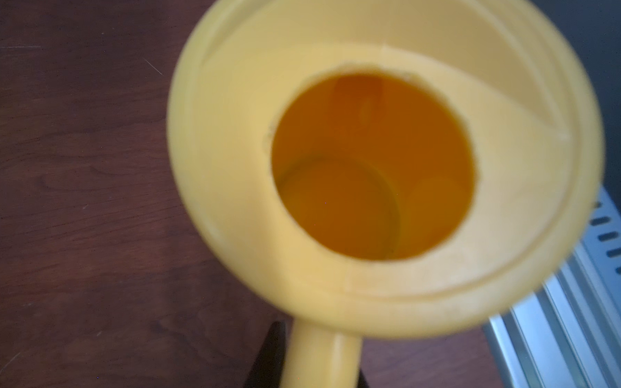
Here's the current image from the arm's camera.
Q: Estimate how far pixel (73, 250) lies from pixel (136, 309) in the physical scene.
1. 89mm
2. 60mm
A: 2. 60mm
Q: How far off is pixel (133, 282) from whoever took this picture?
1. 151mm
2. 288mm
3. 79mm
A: 1. 151mm
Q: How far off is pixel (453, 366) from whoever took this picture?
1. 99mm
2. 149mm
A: 2. 149mm
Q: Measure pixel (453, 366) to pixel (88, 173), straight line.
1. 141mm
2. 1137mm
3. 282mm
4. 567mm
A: 3. 282mm
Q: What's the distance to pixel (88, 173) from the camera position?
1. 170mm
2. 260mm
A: 1. 170mm
